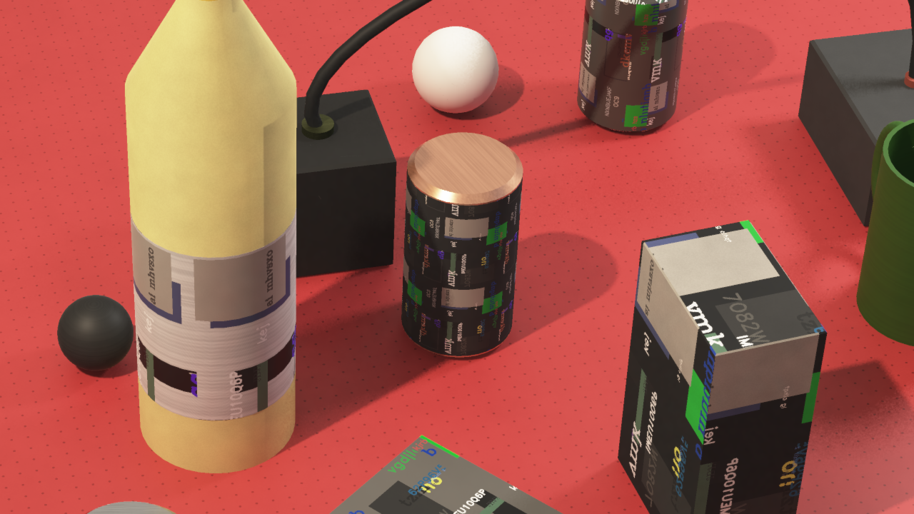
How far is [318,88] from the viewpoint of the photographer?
1.564 metres

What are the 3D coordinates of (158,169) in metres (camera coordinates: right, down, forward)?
(-0.152, -0.045, 1.345)

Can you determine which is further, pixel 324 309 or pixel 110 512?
pixel 324 309

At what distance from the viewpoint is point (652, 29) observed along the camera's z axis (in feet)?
5.499

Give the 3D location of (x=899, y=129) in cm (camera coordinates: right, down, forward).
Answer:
(26.1, -7.5, 155.7)

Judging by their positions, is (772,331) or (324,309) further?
(324,309)

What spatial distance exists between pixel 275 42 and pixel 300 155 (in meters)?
0.252

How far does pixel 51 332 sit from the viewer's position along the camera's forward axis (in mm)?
1556

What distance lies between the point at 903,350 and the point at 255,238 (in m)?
0.428

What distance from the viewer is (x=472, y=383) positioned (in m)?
1.537

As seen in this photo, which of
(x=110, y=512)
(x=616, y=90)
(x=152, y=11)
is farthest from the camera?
(x=152, y=11)

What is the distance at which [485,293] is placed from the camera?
1.522 m

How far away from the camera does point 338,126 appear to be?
5.209 ft

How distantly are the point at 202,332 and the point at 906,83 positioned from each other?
0.523m

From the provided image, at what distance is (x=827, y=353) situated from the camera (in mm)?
1571

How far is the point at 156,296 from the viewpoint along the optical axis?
1402mm

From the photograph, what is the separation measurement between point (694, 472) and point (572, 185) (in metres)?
0.349
